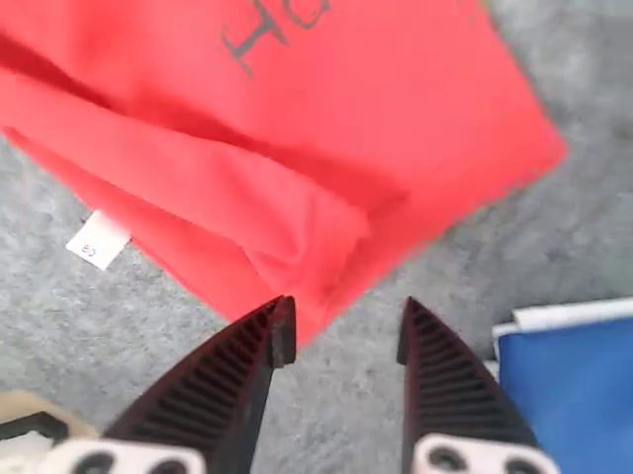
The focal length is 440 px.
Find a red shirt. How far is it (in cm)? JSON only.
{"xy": [297, 128], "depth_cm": 15.6}
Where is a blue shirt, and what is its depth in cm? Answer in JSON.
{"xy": [574, 385], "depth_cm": 17.0}
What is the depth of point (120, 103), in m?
0.151
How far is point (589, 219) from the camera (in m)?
0.174
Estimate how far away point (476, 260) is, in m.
0.180
